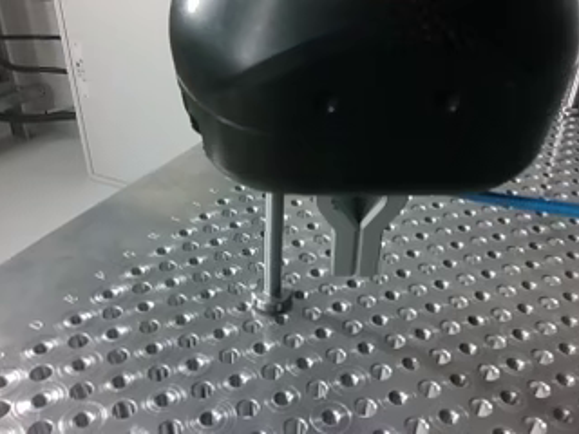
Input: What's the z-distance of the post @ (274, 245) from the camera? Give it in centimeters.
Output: 24.1
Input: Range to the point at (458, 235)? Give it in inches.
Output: 12.4
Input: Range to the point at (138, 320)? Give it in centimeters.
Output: 24.7
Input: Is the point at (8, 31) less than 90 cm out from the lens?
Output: no
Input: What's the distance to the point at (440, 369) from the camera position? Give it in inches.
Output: 8.9
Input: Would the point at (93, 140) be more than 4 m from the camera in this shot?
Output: no
